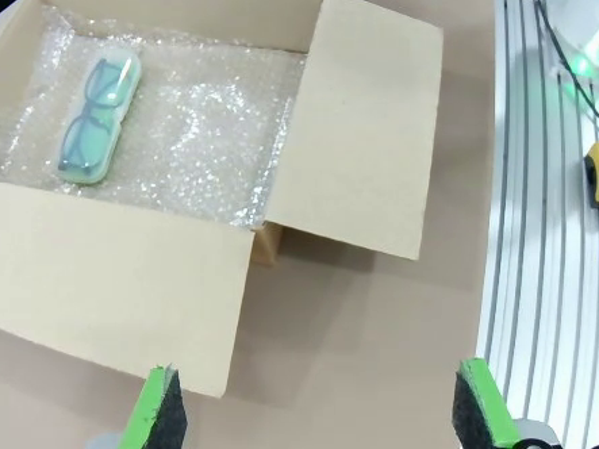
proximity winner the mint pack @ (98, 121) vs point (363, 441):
Point (363, 441).
